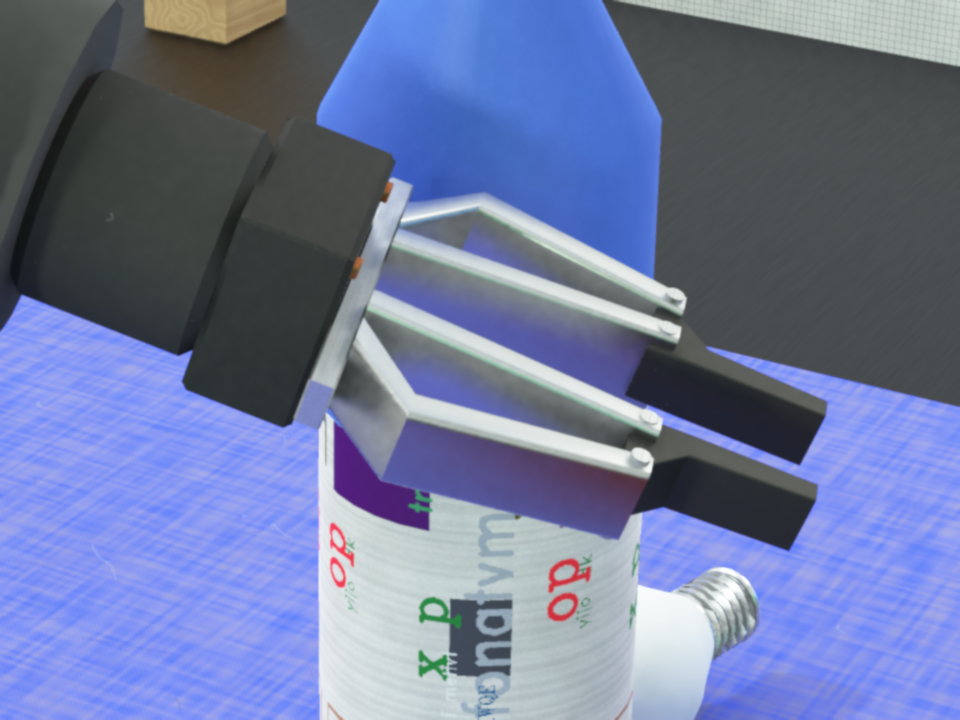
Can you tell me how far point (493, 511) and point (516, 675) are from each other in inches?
1.97

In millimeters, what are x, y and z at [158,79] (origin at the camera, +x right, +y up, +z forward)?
(-387, 338, 3355)

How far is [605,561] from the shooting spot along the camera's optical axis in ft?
2.406

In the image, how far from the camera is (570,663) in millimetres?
738

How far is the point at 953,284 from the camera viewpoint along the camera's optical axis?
284.3 centimetres

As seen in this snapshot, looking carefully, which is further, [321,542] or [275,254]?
[321,542]

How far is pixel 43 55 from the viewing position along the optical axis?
0.584 metres

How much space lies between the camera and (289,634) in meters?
0.927

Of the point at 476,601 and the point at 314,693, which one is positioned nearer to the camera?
the point at 476,601

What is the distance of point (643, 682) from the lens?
831 mm

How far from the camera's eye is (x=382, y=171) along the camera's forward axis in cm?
62.1

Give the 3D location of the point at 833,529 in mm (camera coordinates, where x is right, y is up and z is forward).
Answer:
(127, -61, 1001)

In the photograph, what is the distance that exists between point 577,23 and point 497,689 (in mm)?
178

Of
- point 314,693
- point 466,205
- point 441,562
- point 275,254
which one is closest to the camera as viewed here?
point 275,254

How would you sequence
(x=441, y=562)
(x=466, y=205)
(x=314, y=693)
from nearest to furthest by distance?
1. (x=466, y=205)
2. (x=441, y=562)
3. (x=314, y=693)

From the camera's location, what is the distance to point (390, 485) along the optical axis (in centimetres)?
71.5

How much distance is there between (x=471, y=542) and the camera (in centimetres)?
71.4

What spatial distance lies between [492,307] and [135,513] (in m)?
0.396

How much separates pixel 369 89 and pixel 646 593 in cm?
22.7

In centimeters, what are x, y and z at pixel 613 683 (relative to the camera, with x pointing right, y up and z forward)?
(3.6, -8.8, 75.6)

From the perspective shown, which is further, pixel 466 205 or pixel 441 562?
pixel 441 562

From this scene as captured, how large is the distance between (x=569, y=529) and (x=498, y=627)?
0.032 m

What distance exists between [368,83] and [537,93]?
1.71 inches
